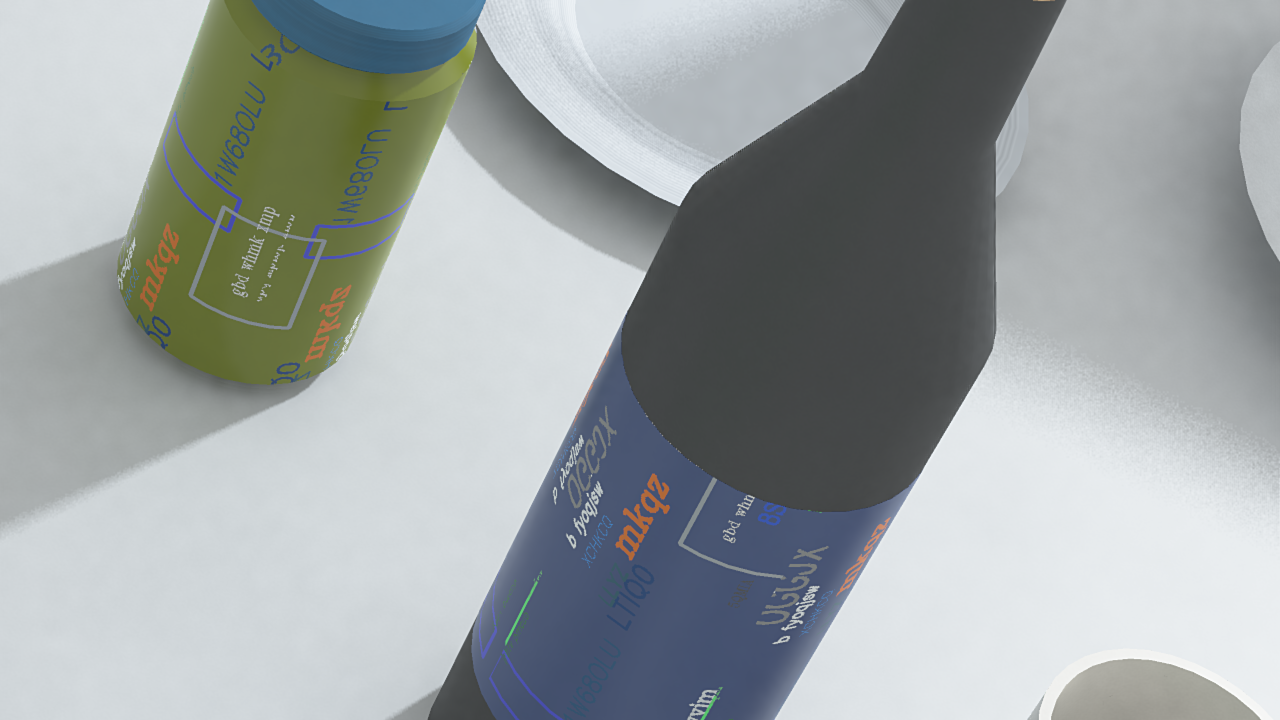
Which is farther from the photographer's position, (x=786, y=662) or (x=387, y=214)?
(x=387, y=214)

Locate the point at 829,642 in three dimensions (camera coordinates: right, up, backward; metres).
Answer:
(0.051, -0.076, -1.045)

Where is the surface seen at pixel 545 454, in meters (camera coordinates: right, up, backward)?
(-0.026, -0.026, -1.056)

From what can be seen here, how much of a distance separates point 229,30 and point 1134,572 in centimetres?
31.5

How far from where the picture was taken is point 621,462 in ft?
2.856

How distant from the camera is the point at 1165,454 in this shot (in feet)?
3.753

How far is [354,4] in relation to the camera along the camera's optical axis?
948 mm

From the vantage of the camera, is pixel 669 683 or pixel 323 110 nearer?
pixel 669 683

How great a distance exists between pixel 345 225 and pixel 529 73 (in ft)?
0.537

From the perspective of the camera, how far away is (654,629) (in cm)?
88.7

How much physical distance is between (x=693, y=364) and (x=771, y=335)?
2.3 cm

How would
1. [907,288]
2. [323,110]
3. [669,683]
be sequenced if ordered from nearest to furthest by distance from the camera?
[907,288] < [669,683] < [323,110]

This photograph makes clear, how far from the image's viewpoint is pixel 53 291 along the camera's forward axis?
40.74 inches

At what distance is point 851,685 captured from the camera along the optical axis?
103.7cm

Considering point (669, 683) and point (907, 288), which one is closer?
point (907, 288)

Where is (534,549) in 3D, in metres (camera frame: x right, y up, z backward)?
(-0.025, -0.044, -0.910)

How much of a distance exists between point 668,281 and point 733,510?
0.053m

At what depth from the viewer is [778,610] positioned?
883 mm

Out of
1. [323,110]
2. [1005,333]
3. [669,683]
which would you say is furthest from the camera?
[1005,333]

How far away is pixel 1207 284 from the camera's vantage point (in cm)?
120.5

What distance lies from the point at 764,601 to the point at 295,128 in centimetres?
18.1

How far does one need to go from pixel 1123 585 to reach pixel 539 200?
0.659 ft

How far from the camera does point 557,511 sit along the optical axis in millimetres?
898
